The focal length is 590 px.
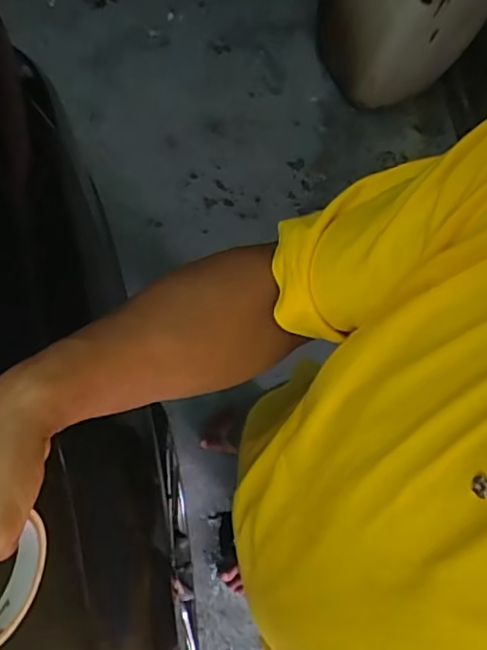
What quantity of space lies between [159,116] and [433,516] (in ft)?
4.996

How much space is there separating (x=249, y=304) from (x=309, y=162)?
1.286 m

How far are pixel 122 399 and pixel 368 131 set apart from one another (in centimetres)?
146.5

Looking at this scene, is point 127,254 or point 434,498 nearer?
point 434,498

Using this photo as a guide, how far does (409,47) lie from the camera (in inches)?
54.40

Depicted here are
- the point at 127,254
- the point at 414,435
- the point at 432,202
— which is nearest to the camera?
the point at 414,435

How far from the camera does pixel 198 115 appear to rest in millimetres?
1607

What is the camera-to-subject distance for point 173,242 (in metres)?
1.523

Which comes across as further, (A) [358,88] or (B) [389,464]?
(A) [358,88]

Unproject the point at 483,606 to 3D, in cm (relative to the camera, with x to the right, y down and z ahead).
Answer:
(9.4, 11.1, 24.4)

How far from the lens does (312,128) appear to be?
1647 mm

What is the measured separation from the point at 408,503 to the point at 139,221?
133.7 cm

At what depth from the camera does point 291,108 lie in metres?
1.670

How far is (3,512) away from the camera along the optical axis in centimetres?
29.1

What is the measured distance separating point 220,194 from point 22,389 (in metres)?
1.297

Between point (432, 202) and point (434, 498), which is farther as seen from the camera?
point (432, 202)

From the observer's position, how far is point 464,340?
10.81 inches

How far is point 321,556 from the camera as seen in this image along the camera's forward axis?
1.197 ft

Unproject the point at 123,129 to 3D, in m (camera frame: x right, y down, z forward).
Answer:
(-0.329, -0.536, 1.593)

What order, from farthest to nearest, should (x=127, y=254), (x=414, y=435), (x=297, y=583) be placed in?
(x=127, y=254), (x=297, y=583), (x=414, y=435)

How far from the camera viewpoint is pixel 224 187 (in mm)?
1553

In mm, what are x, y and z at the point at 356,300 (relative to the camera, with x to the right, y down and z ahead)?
(66, -15, 357)

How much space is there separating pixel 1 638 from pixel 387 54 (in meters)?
1.458
